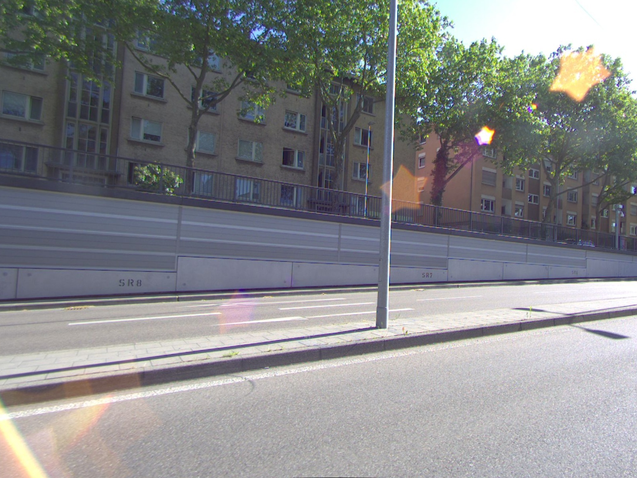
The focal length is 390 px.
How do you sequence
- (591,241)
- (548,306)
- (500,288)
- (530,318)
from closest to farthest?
(530,318)
(548,306)
(500,288)
(591,241)

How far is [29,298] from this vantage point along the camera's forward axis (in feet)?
36.0

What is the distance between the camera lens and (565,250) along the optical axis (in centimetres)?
2305

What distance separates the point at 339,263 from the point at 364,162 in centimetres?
1917

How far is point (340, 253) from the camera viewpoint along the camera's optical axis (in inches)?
618

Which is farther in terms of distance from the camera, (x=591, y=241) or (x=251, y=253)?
(x=591, y=241)

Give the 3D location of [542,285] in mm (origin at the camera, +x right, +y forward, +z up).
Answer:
(10267, 17476, -2024)

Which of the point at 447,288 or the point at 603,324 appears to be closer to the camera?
the point at 603,324

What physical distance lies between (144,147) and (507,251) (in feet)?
73.4

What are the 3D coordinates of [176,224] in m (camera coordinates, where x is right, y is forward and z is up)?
(-4.56, 12.88, 0.45)

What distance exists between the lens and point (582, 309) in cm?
800

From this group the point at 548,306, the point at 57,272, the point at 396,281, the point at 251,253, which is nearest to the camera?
the point at 548,306

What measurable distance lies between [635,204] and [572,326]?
62155 mm

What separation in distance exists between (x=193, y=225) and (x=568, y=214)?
50.1 meters

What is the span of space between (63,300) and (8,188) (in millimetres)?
3224

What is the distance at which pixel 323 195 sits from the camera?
3094cm

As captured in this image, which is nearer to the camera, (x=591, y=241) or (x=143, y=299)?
(x=143, y=299)

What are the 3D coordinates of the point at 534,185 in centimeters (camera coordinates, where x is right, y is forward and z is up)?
(2473, 4358, 589)

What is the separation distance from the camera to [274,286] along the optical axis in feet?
47.1

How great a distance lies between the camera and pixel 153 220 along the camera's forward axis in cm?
1258

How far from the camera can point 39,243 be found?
1124 centimetres

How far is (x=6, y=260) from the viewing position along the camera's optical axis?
10897 mm

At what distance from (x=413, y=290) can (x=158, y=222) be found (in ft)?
29.9
